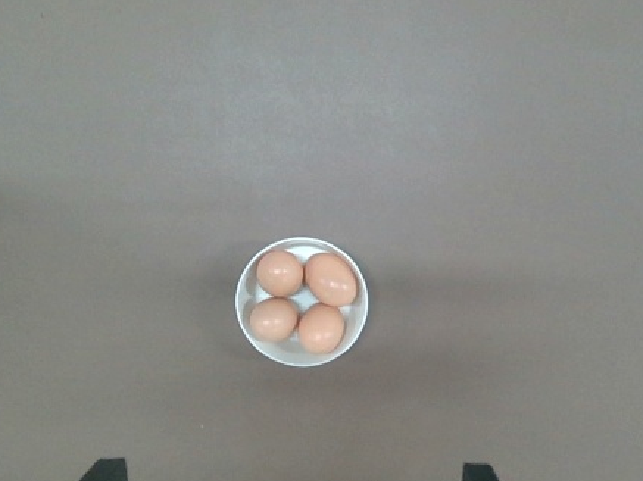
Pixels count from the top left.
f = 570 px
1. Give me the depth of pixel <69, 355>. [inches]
22
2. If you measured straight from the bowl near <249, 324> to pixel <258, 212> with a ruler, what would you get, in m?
0.11
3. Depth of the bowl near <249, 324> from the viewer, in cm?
52
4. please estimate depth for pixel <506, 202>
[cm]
55
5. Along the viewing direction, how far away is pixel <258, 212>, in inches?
22
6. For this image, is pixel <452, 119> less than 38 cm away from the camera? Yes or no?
no
